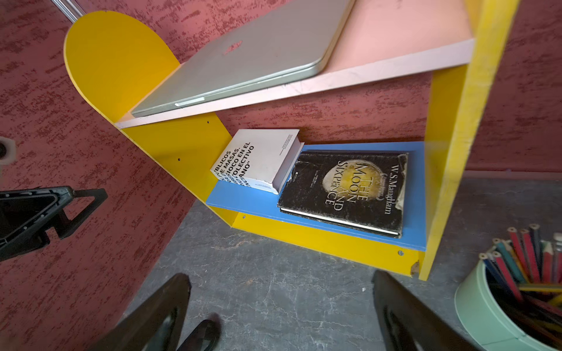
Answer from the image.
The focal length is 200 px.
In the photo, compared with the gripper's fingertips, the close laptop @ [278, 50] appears higher.
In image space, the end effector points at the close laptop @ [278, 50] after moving up.
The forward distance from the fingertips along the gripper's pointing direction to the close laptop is 14.8 cm.
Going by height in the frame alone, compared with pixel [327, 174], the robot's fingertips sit lower.
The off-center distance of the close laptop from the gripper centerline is 0.1 cm to the left.
